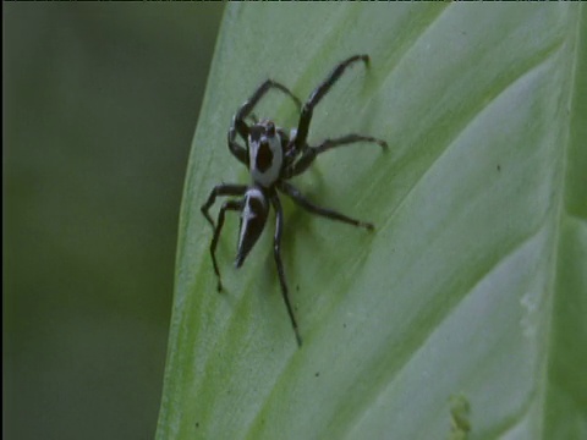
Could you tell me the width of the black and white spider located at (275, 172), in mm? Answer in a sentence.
Side to side, the width of the black and white spider located at (275, 172) is about 11 millimeters.

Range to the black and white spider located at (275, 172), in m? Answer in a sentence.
Along the camera's viewing axis, the black and white spider located at (275, 172) is 0.104 meters out.

